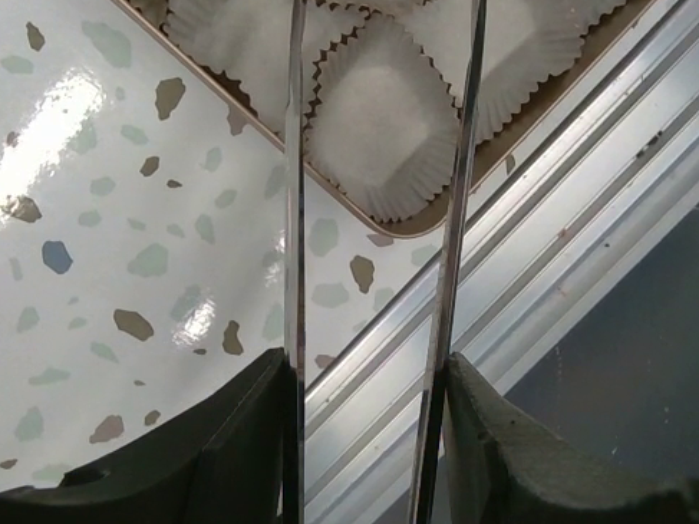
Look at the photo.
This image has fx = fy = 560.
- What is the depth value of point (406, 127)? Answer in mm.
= 259
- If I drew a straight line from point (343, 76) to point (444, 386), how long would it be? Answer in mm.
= 159
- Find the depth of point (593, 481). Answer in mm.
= 65
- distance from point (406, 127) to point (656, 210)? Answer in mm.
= 148
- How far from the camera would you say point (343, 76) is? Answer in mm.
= 239
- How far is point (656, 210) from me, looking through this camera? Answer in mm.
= 291
